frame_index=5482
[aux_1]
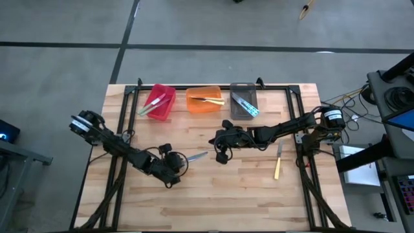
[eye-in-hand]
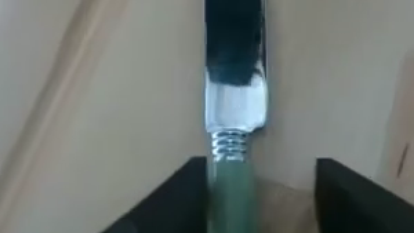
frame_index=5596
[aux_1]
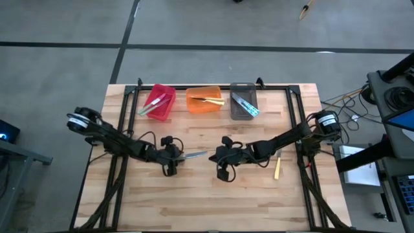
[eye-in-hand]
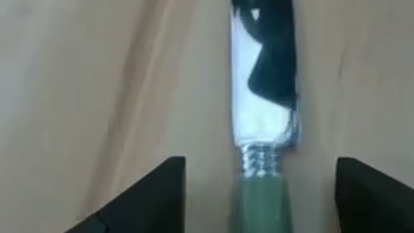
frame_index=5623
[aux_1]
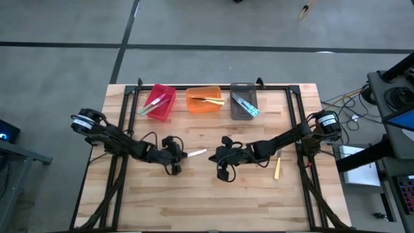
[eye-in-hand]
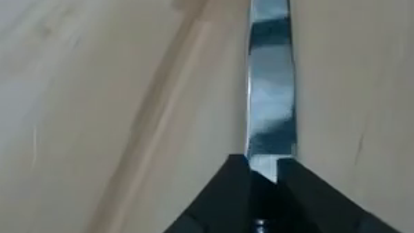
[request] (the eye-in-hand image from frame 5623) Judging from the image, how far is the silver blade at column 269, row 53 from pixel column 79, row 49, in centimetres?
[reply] approximately 5.0 centimeters
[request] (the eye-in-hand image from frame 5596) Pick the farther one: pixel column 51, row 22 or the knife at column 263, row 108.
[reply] pixel column 51, row 22
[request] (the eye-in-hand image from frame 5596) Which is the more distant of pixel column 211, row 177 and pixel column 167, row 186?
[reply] pixel column 211, row 177
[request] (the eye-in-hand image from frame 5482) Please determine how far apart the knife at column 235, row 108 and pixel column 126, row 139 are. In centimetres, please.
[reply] approximately 3.3 centimeters
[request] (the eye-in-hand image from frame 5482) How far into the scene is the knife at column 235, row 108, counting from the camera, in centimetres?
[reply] approximately 11.9 centimeters
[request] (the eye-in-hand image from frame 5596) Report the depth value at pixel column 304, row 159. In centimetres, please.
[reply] approximately 11.5 centimeters
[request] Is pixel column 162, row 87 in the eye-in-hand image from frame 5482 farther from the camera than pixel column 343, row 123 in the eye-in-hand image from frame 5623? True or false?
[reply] true
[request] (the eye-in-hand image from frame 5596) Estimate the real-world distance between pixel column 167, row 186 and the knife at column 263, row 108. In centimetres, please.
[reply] approximately 3.9 centimeters
